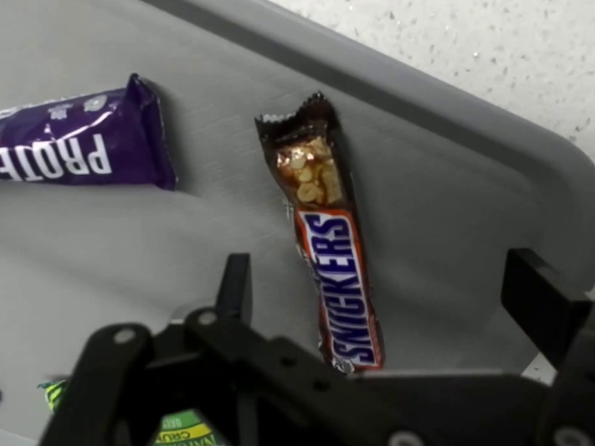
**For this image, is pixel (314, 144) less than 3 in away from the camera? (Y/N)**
N

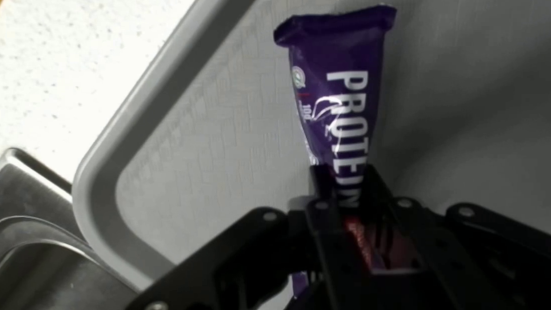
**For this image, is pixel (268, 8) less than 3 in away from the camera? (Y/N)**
N

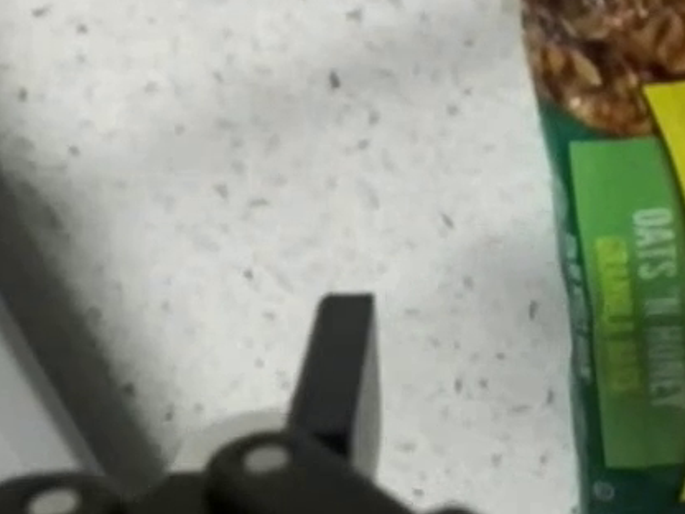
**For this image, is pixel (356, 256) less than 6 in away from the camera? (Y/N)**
N

